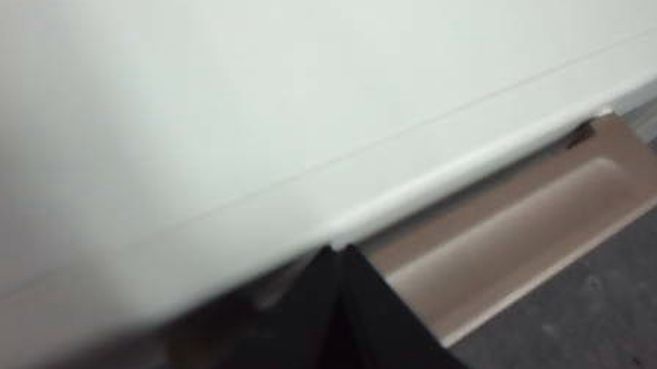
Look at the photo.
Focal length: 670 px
**Along the gripper's forward direction, how far do the fingertips have left to the handle (cm)? Reply in plain English.**
About 2.6 cm, forward only.

**Sideways, where's the handle compared to the fingertips (cm)? Reply in plain English.**
Roughly 4.0 cm to the right.

